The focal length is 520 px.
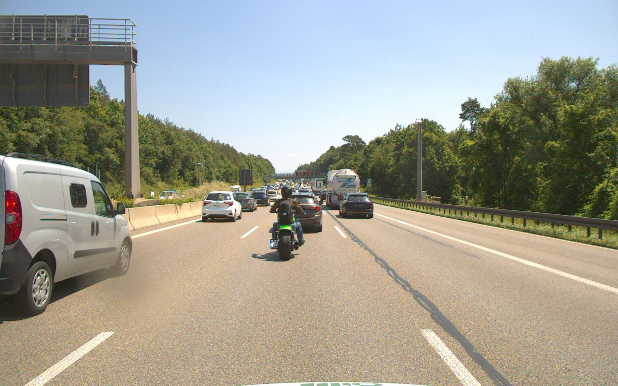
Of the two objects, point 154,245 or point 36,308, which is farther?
point 154,245

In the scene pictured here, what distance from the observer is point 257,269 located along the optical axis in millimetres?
10308

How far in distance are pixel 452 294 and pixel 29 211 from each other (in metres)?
5.83

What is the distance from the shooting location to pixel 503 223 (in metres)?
24.7

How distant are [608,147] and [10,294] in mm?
39871

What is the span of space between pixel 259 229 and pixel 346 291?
1346 cm

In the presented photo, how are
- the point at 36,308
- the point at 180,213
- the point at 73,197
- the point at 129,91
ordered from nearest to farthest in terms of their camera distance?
the point at 36,308, the point at 73,197, the point at 129,91, the point at 180,213

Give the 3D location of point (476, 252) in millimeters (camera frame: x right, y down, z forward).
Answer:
(4199, 1553, 13463)

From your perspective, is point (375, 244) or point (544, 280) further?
point (375, 244)

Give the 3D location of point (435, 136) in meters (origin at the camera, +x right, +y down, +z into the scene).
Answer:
(18.42, -7.79, 78.91)

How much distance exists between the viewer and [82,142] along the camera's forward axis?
255 ft

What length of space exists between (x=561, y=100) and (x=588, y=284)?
37.3m

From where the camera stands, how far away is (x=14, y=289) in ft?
19.0

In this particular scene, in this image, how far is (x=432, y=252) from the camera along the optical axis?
1348 cm

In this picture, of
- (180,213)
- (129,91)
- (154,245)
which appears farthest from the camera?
(180,213)

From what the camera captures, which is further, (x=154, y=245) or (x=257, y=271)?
(x=154, y=245)

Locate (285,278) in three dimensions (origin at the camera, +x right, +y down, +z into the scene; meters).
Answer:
(-0.50, 1.50, 9.22)

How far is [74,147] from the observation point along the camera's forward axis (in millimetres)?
72452

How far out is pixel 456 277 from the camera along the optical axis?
31.0 feet

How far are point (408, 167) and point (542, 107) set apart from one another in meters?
36.1

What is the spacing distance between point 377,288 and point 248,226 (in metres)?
15.2

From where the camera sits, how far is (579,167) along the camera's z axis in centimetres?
3785

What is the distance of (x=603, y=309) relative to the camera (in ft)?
22.7
